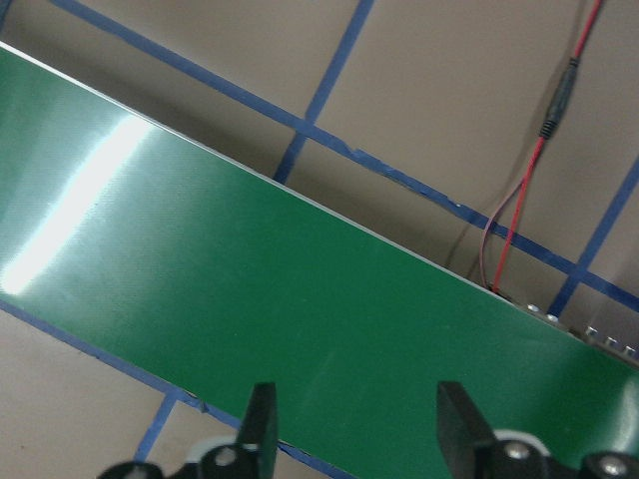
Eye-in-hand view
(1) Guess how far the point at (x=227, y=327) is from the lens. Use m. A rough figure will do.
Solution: I'd estimate 0.30 meters.
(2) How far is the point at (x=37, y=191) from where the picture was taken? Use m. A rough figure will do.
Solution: Looks like 0.29 meters.
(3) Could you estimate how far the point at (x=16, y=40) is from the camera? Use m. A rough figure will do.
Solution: Approximately 0.35 meters.
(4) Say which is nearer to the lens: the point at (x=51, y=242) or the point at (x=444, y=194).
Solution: the point at (x=51, y=242)
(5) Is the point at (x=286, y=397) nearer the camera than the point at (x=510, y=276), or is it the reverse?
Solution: The point at (x=286, y=397) is closer to the camera.
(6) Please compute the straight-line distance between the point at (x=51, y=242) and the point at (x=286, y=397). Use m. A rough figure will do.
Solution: About 0.18 meters, straight-line.
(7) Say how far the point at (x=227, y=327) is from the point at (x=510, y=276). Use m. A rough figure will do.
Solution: Looks like 0.22 meters.
